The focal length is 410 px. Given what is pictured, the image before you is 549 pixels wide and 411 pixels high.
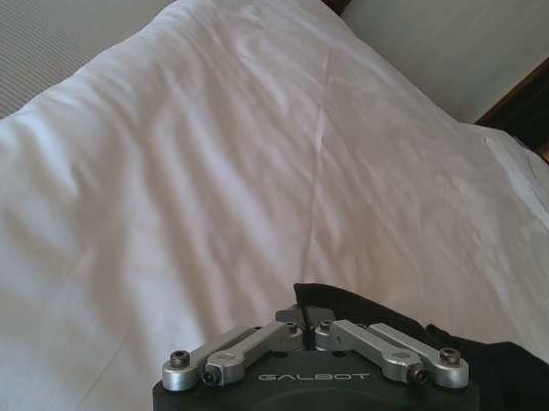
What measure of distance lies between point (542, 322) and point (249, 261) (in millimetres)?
616

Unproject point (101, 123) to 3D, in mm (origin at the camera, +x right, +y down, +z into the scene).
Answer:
(-161, -76, 380)

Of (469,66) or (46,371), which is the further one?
(469,66)

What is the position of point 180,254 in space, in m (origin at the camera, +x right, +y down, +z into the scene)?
(-0.076, 0.040, 0.326)

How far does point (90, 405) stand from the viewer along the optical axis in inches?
8.27

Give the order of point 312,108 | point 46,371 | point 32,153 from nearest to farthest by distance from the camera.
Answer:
point 46,371 → point 32,153 → point 312,108

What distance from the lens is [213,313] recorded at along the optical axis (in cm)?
30.5

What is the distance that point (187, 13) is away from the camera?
2.276 feet

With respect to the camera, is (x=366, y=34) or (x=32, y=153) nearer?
(x=32, y=153)

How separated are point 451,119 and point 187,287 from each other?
143.6 cm

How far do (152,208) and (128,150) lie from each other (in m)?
0.070

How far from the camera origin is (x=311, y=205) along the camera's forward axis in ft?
1.574

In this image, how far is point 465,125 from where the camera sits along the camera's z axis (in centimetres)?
164.1

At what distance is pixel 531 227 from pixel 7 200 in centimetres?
109.2

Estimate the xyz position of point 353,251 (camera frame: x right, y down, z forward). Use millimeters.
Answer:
(93, 54, 472)

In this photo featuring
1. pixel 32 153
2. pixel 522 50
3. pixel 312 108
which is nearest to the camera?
pixel 32 153

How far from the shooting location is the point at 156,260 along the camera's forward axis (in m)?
0.308

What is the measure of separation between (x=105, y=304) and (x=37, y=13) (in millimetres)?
697

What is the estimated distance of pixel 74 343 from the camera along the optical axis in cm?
22.6

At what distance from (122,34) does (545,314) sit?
99.9cm

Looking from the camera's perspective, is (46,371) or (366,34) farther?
(366,34)

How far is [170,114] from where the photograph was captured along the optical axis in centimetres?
45.6

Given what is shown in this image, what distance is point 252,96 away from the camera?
61.2 centimetres
